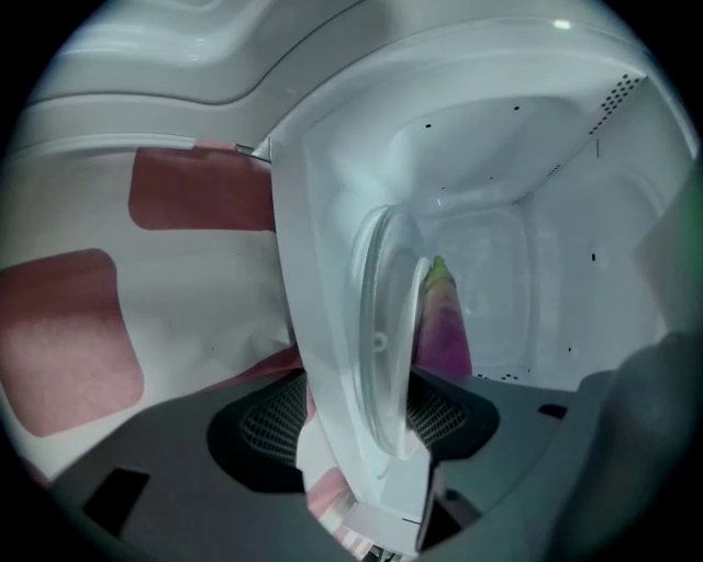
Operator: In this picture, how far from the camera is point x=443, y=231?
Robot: Relative to the camera, point x=443, y=231 sits at a depth of 259 mm.
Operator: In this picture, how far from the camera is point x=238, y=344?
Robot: Relative to the camera, point x=238, y=344 sits at a depth of 74 mm.
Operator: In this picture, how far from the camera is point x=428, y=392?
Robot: Relative to the camera, point x=428, y=392 sits at a depth of 63 mm.
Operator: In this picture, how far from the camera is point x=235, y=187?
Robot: Relative to the camera, point x=235, y=187 sits at a depth of 75 mm.
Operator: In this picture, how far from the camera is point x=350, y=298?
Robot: Relative to the camera, point x=350, y=298 sits at a depth of 86 mm.
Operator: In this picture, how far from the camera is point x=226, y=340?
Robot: Relative to the camera, point x=226, y=340 sits at a depth of 69 mm.
